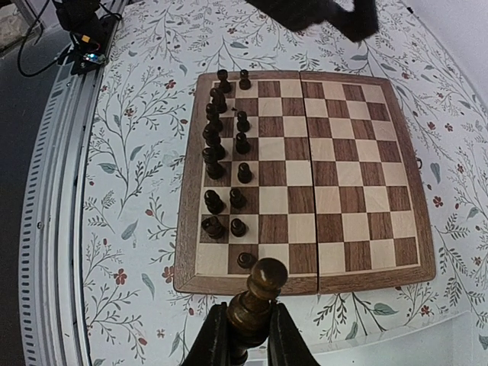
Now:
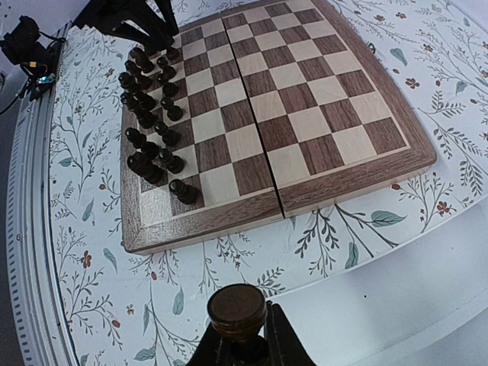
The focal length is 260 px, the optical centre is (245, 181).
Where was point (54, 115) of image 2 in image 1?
[99, 105]
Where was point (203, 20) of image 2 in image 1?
[283, 74]
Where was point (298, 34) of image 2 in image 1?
[366, 130]
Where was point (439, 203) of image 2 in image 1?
[424, 306]
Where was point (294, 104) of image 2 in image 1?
[349, 205]
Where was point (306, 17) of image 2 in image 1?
[376, 112]
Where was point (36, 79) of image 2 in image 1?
[84, 54]
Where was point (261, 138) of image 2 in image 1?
[316, 229]
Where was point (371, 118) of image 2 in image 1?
[401, 234]
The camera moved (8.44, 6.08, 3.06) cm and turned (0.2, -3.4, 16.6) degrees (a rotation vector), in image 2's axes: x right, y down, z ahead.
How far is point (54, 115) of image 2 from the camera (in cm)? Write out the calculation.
In image 1: (99, 105)
Lens distortion: too large to triangulate
Depth: about 35.6 cm
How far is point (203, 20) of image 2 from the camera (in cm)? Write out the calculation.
In image 1: (283, 74)
Lens distortion: too large to triangulate
Depth: about 30.6 cm
